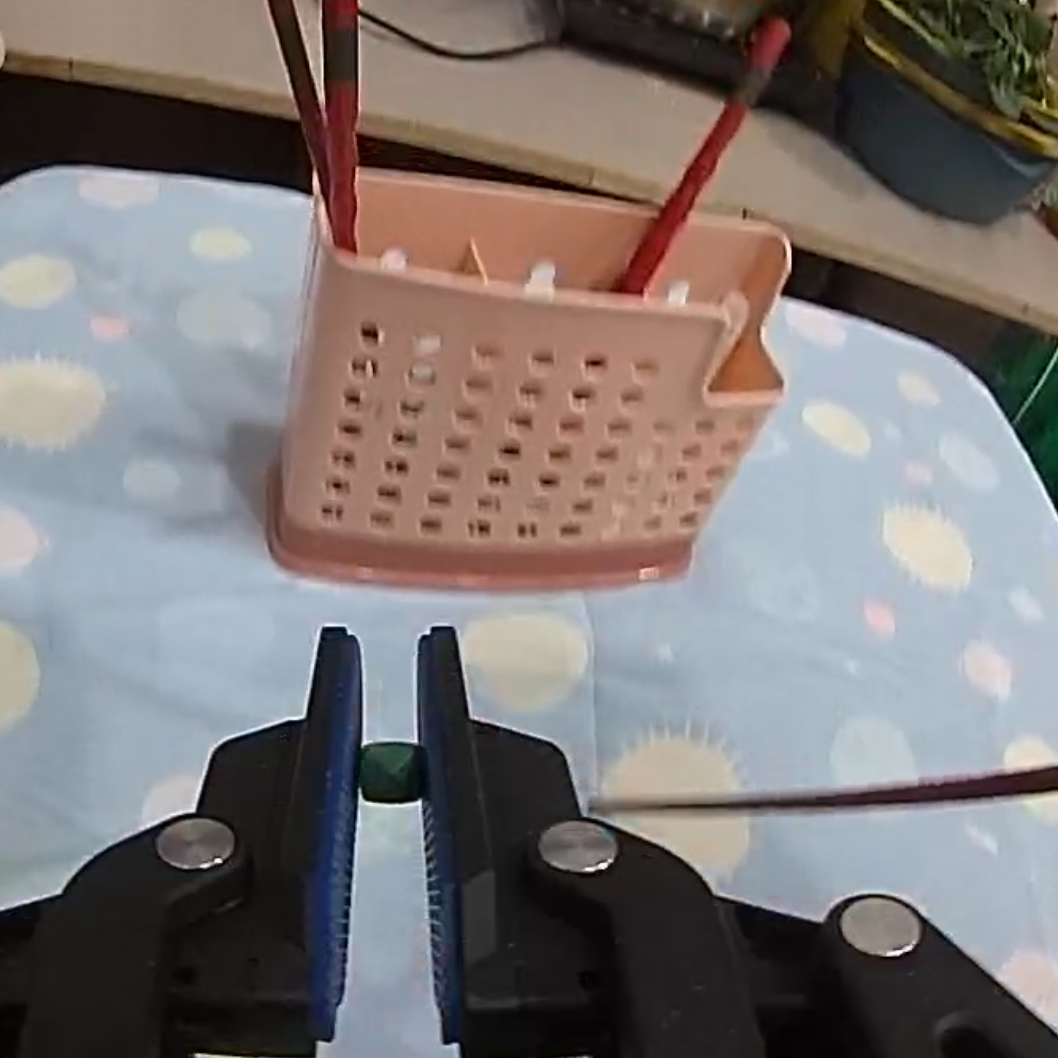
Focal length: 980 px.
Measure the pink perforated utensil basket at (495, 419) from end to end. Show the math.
Actual size ≈ 15.9 cm
Edge pixels: (506, 586), (561, 194)
Size in the image = √((561 − 506)² + (586 − 194)²) = 396 px
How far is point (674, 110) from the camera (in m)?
0.77
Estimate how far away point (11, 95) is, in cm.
68.8
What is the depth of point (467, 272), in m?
0.36
